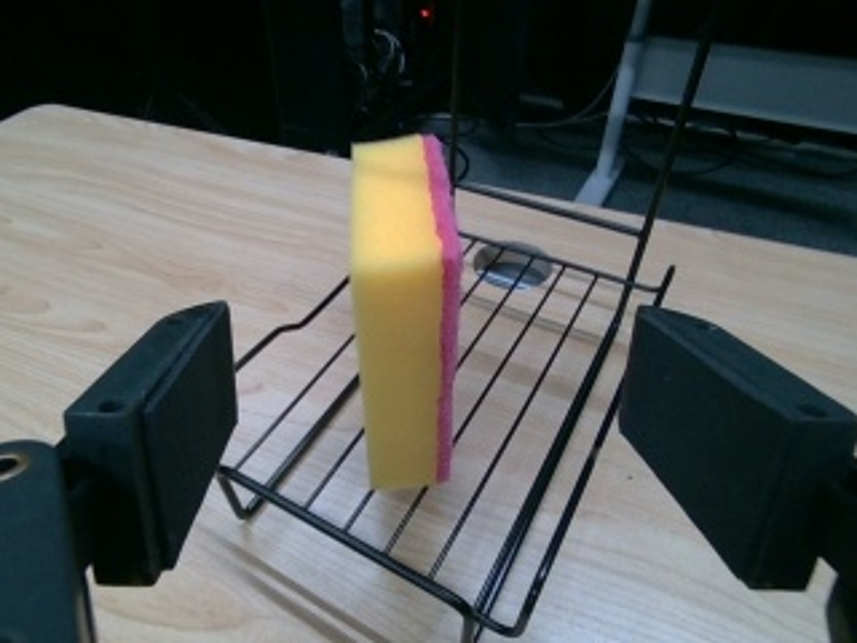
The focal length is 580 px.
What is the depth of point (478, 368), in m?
0.312
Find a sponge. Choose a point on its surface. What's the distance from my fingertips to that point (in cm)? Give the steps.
Where the fingertips would meet: at (428, 355), depth: about 11.2 cm
Sponge: at (405, 226), depth: about 15.8 cm
Ahead = object depth - fingertip depth = 15.8 - 11.2 = 4.6 cm
Right of the fingertips: about -0.2 cm
Down from the fingertips: about -3.2 cm
Total distance = sqrt(ahead^2 + right^2 + down^2) = sqrt(4.6^2 + (-0.2)^2 + (-3.2)^2) = 5.6 cm
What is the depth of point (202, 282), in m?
0.378
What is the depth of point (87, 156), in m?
0.526
